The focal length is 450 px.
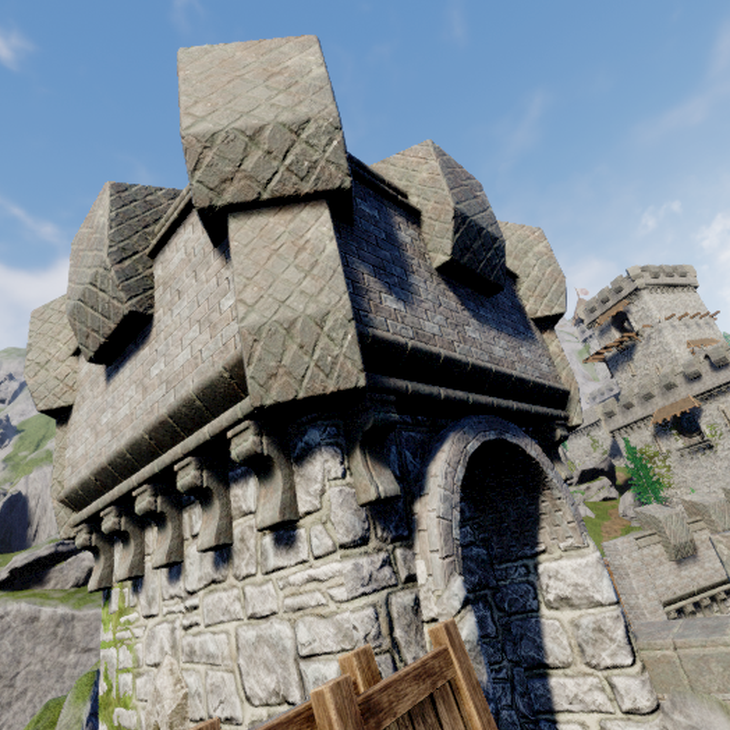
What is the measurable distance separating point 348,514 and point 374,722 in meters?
1.51

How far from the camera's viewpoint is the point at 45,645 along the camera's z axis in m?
47.7

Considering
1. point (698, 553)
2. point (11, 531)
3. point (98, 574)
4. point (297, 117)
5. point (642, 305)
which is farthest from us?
point (11, 531)

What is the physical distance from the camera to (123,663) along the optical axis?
5457mm

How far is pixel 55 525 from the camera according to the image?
2953 inches

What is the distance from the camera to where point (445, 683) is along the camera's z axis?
253cm

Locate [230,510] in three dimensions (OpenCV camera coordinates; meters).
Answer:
(-1.27, 1.38, 4.32)

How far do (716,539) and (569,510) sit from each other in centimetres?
164

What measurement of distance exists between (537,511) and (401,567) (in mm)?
3200

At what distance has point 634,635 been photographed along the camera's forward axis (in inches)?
216

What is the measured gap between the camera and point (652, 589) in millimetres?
18112

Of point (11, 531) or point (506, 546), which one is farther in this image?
point (11, 531)

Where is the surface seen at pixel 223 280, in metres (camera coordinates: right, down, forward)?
(-1.27, -0.77, 4.07)

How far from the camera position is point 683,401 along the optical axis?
4608 centimetres

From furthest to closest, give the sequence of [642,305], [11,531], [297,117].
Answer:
[11,531] → [642,305] → [297,117]

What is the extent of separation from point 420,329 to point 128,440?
332 centimetres

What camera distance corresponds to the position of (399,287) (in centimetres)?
454

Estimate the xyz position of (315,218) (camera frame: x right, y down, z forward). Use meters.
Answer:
(-0.42, -1.29, 3.87)

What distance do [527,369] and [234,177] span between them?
446cm

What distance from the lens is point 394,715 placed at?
2.18 m

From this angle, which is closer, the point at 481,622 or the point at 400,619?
the point at 400,619

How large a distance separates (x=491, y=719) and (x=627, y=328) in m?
72.2

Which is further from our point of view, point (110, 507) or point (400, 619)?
point (110, 507)
